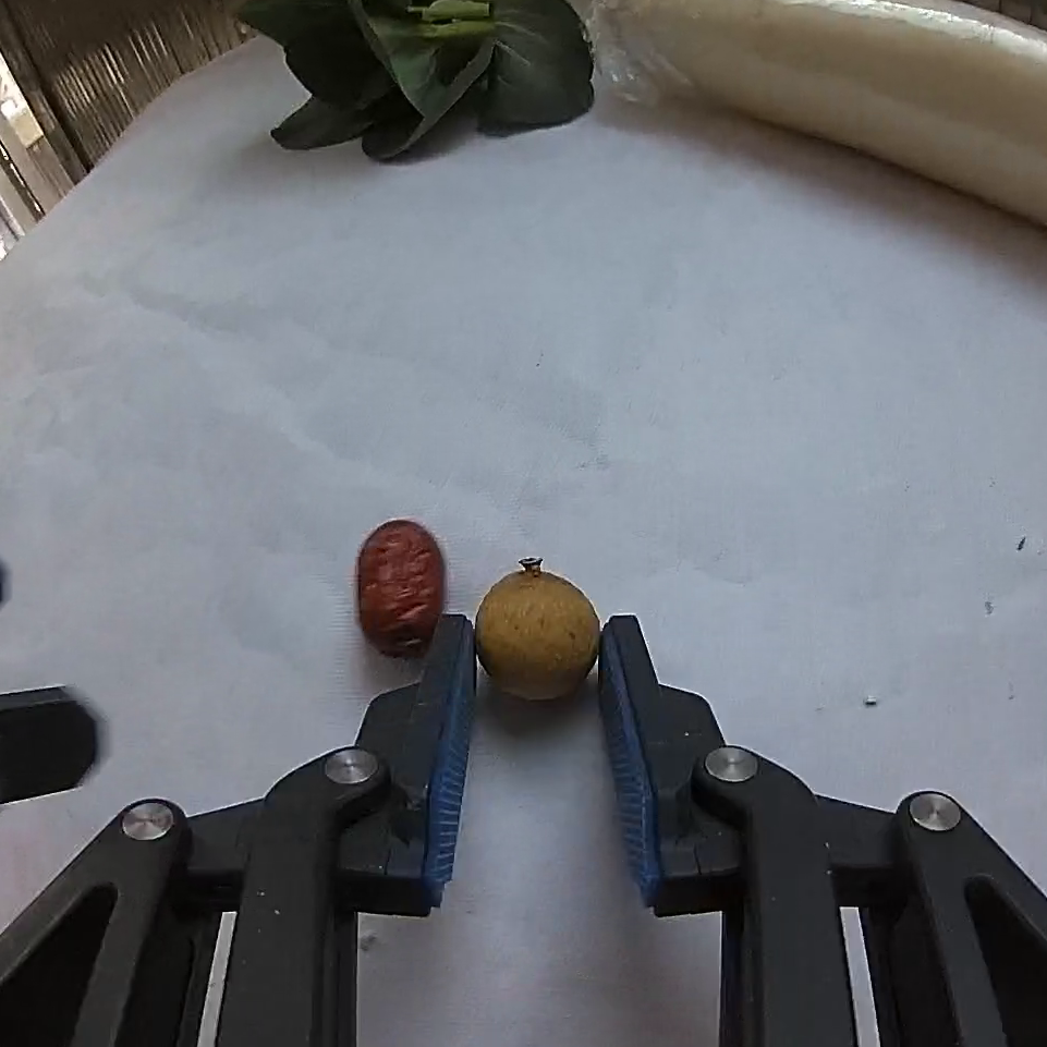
Question: gripper aperture needed for the red date near <400, 567> (cm)?
Answer: Something like 1.8 centimeters.

Question: Which one is deeper in the image, the long white vegetable near <957, 94> or the red date near <400, 567>?
Answer: That's the long white vegetable.

Question: Can u tell how long the red date near <400, 567> is
[cm]
Answer: 2.8 centimeters or so.

